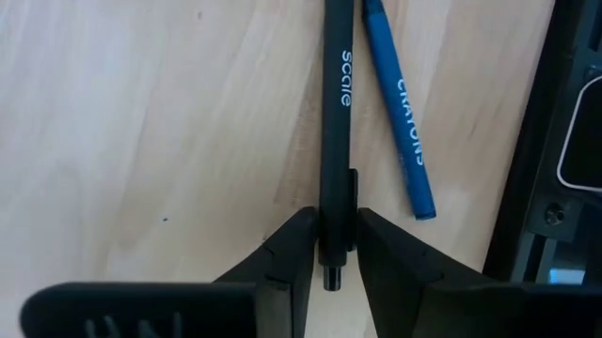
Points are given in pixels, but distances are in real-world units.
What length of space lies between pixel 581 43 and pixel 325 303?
12.3cm

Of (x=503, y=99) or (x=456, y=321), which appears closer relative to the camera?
(x=456, y=321)

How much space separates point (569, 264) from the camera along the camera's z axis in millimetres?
111

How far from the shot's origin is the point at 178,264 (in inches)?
3.43

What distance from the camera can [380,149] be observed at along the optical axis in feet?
0.31

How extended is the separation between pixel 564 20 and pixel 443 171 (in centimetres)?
6.9

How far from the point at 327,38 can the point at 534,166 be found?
0.09 metres

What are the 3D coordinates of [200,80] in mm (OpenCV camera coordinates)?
(-29, -26, 85)

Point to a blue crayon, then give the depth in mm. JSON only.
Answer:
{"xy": [400, 108], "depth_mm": 89}

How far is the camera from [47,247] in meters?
0.08

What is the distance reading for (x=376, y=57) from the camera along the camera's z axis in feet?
0.29

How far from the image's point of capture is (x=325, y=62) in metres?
0.09

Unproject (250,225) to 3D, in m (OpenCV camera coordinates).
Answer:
(-0.016, 0.016, 0.090)

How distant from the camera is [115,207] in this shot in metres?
0.08

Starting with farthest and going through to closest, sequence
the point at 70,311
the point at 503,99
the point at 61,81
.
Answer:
the point at 503,99 > the point at 61,81 > the point at 70,311

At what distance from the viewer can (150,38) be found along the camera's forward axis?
3.23 inches

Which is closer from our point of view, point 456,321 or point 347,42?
point 456,321

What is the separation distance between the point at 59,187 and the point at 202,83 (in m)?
0.05
